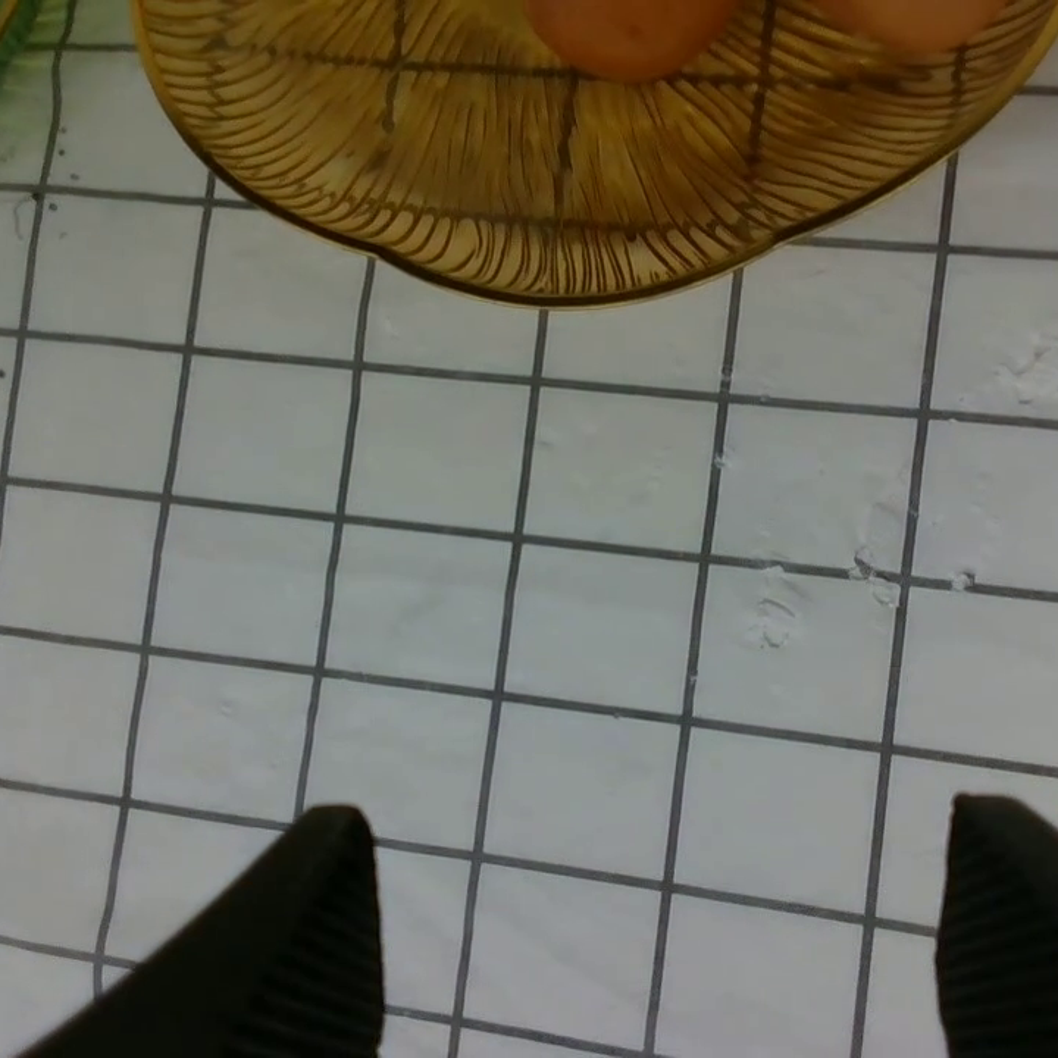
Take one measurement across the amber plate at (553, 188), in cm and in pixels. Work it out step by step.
True size: about 17.4 cm
Edges: (197, 154), (949, 154)
Size in pixels = 949 - 197 = 752 px
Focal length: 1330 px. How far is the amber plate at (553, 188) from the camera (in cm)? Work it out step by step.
Distance from the camera = focal length * true size / size in pixels = 1330 * 17.4 / 752 = 30.8 cm
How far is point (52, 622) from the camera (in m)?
0.359
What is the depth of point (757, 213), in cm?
31.5
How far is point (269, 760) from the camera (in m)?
0.344
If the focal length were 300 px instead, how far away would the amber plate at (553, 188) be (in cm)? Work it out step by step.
Distance from the camera = focal length * true size / size in pixels = 300 * 17.4 / 752 = 6.9 cm
